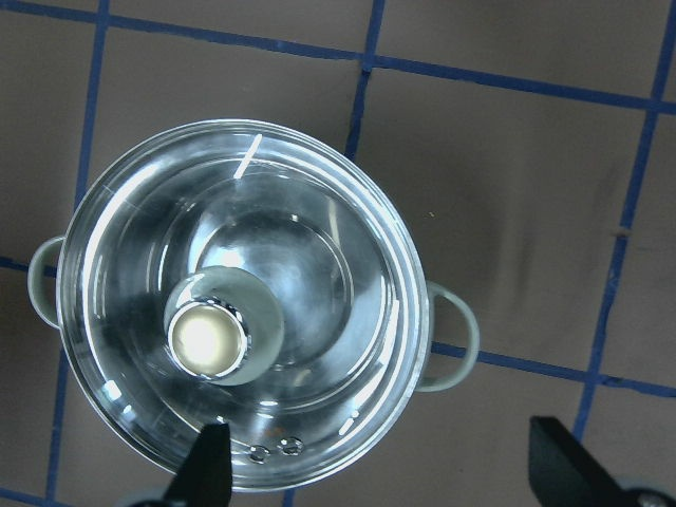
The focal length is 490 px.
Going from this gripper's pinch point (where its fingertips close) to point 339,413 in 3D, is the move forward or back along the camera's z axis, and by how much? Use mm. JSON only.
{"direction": "forward", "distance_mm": 187}

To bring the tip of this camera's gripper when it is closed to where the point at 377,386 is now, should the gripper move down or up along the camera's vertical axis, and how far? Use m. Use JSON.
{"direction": "down", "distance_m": 0.032}

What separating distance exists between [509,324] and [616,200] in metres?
0.138

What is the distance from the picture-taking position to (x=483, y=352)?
43.4 centimetres

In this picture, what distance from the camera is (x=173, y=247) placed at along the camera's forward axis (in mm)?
392

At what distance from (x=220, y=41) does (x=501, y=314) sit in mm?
345

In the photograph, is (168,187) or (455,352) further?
(455,352)

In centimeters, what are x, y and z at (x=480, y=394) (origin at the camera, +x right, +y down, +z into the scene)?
(12.2, 12.9, 43.8)

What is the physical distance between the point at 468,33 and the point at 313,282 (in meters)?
0.247

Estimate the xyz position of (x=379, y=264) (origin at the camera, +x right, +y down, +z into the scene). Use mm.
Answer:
(27, 11, 374)

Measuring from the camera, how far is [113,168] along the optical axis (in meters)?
0.310

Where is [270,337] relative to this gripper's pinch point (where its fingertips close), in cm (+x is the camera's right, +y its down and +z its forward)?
(-5.2, -1.1, 11.5)

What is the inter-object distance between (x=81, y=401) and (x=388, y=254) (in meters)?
0.359

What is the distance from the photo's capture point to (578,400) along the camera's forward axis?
430mm

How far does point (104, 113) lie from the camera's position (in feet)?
1.468

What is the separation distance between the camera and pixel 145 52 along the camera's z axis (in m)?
0.439

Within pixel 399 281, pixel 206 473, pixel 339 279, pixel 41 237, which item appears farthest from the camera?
pixel 41 237

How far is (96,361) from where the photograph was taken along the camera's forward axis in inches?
13.03

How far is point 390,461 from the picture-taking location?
1.481 ft

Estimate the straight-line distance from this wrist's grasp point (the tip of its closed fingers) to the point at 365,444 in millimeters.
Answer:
167

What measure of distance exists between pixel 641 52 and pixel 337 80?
0.252m

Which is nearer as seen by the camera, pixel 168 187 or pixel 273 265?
pixel 168 187

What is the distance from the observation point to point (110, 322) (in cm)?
34.3

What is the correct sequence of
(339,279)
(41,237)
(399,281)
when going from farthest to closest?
(41,237), (339,279), (399,281)

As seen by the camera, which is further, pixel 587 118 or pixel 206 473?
pixel 587 118

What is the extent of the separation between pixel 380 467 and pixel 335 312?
16.4 centimetres

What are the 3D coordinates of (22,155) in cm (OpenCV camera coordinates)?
(-30.3, -8.9, 45.8)
